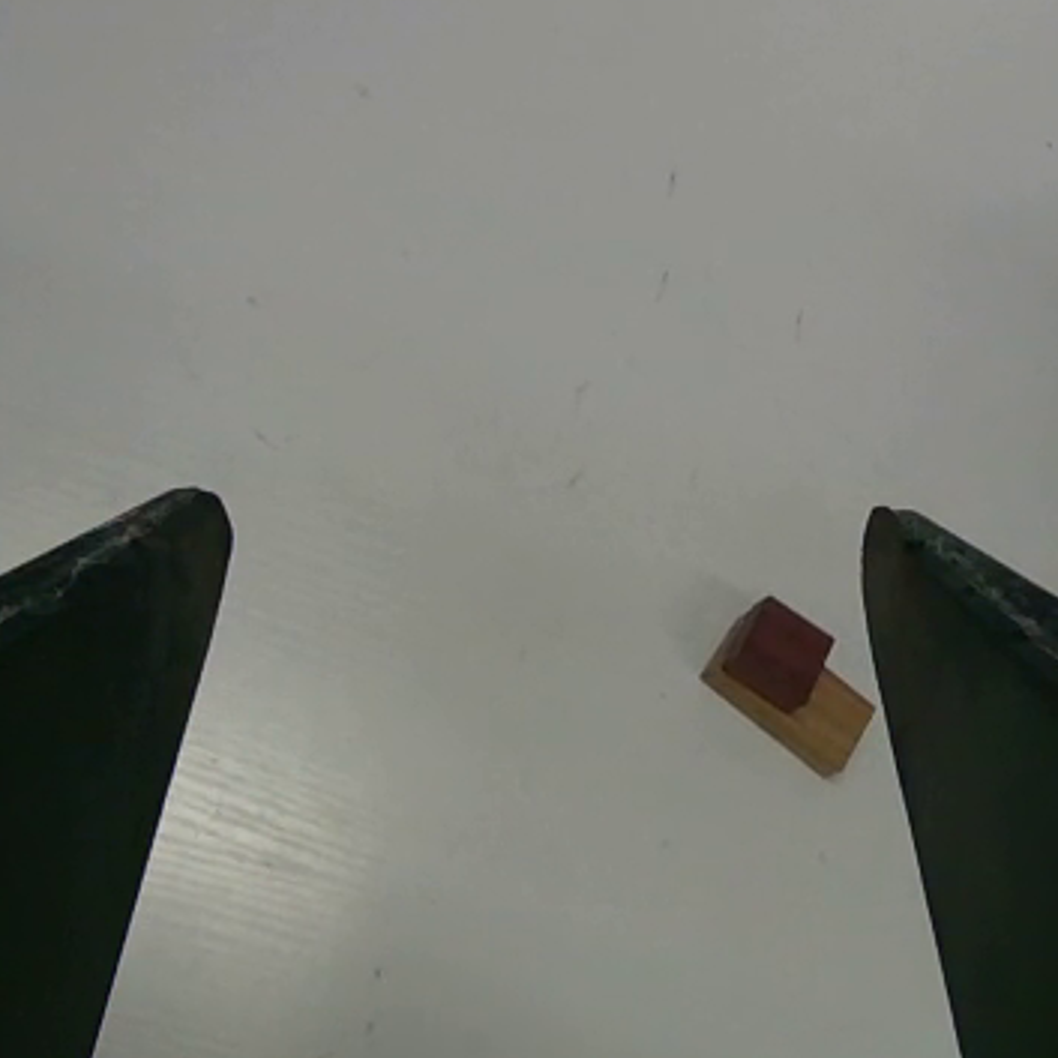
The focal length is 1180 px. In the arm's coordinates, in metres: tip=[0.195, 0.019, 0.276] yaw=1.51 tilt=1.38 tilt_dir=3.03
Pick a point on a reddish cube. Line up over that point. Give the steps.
Reddish cube: pixel (774, 651)
Where the gripper would land: (317, 823)
Gap right in the picture ≈ 0.150 m
Gap up in the picture ≈ 0.061 m
Picture right, in the arm's axes = (cos(yaw), sin(yaw)) = (cos(1.51), sin(1.51)) = (0.061, 0.998)
Picture up, in the arm's axes = (-sin(yaw), cos(yaw)) = (-0.998, 0.061)
Move = gap right * picture right + gap up * picture up = 0.150 * (0.061, 0.998) + 0.061 * (-0.998, 0.061) = (-0.052, 0.153) m
Goal = tip + move = (0.195, 0.019) + (-0.052, 0.153) = (0.143, 0.172) m
Distance to move = sqrt((-0.052)^2 + 0.153^2) = 0.162 m
Lined up before the move (within 0.02 m)? 0.162 >= 0.02, so no
